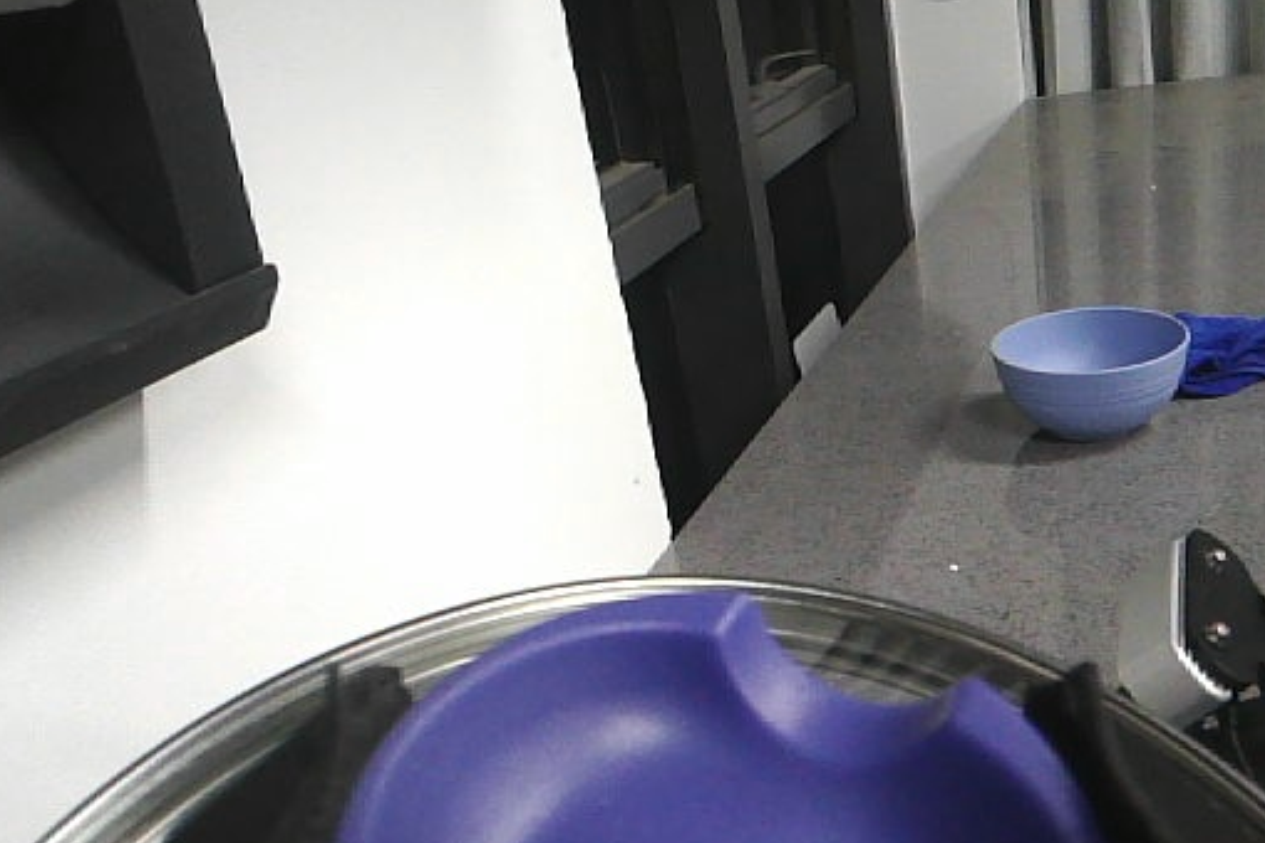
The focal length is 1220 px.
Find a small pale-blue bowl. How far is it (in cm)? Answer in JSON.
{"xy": [1100, 395], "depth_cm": 89.9}
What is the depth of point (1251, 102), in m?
2.104
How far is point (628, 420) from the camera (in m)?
0.851
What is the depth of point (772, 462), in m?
1.007
